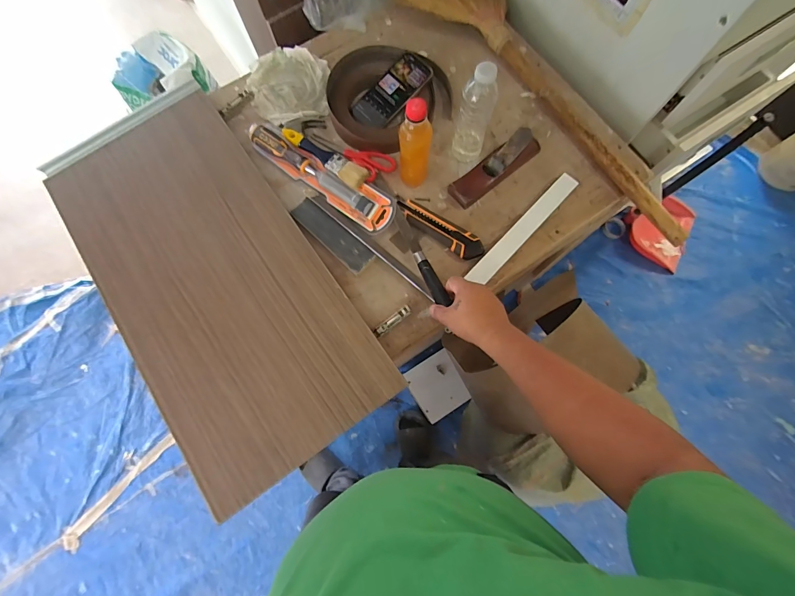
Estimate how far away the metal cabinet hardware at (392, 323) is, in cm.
59.6
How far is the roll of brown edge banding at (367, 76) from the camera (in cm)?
70.2
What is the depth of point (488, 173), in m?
0.631
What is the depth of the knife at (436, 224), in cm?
64.8
